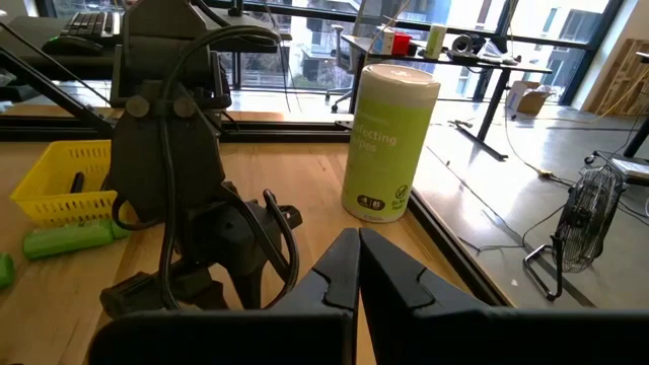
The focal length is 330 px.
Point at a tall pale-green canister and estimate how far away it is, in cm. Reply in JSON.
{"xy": [398, 89], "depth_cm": 39.9}
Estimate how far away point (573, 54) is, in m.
4.275
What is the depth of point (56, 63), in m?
0.714
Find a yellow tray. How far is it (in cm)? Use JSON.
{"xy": [55, 207], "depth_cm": 38.0}
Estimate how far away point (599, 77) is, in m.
4.269
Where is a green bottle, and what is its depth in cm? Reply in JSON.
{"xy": [48, 241], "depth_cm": 35.9}
